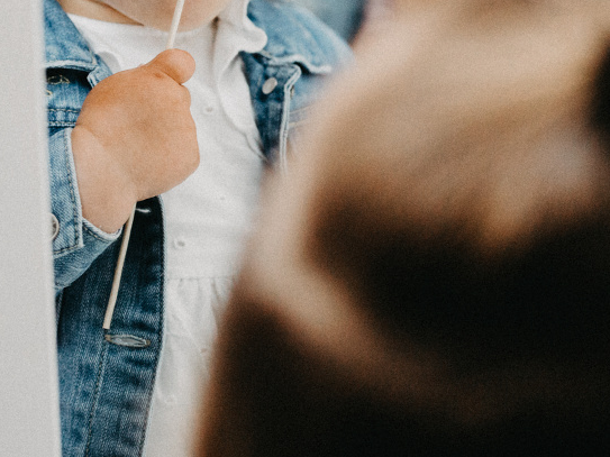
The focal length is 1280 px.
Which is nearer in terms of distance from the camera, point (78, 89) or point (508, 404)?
point (508, 404)

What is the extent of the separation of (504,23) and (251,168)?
304 mm

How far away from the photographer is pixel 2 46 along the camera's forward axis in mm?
654

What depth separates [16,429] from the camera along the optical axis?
744 millimetres

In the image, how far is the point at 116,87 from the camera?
674mm

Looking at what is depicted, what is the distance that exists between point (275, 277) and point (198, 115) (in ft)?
1.05

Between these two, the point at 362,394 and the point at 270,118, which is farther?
the point at 270,118

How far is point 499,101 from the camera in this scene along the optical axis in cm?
38

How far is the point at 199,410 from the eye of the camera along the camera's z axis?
0.42 metres

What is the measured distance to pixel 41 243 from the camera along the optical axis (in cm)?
70

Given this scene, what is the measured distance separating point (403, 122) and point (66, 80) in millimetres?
343

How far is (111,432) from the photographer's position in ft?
2.45

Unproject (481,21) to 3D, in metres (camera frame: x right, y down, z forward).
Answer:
(0.06, -0.07, 0.41)

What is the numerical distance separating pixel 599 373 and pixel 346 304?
8 cm

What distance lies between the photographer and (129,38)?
2.22 ft

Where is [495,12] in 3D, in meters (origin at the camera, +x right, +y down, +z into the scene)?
(0.06, -0.07, 0.42)

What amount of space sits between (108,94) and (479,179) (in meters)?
0.35

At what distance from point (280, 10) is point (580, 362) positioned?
37 centimetres

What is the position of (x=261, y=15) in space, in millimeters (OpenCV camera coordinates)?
(-24, -117, 692)

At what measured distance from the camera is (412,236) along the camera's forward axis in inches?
14.3

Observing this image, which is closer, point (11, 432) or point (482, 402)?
point (482, 402)
